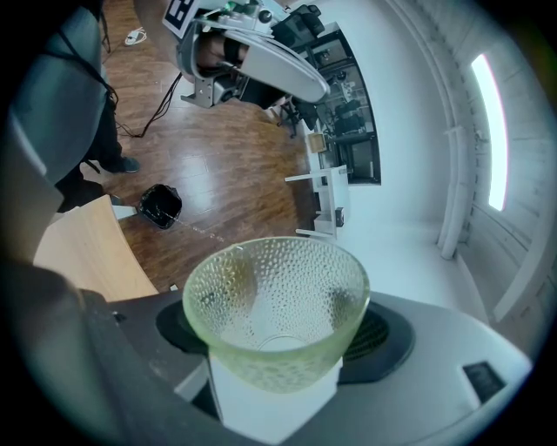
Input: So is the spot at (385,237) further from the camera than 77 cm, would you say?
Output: Yep
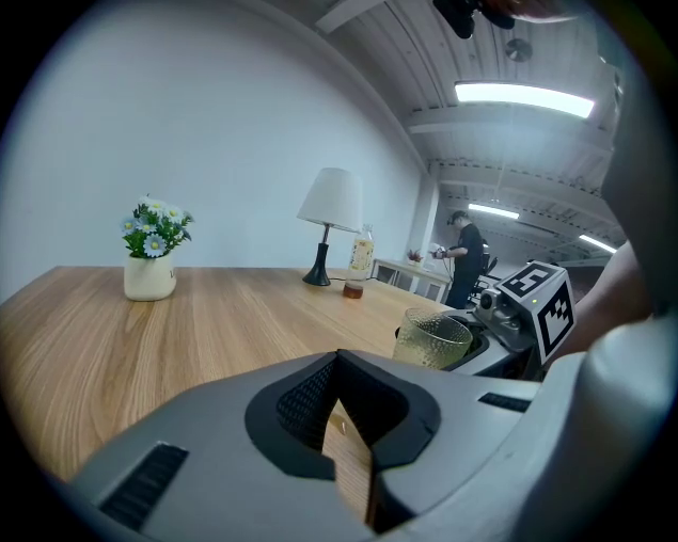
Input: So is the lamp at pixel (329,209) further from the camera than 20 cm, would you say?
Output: Yep
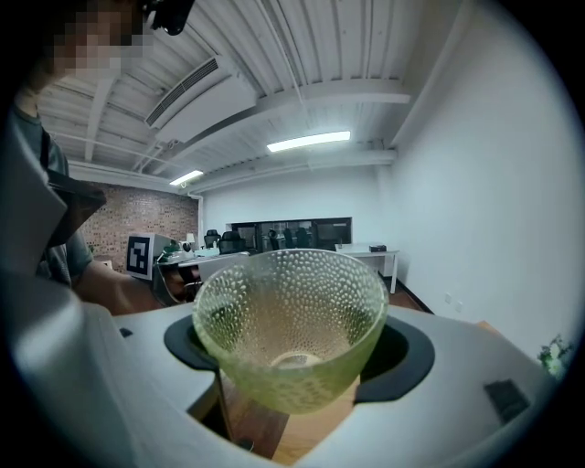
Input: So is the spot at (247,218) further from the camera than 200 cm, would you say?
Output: Yep
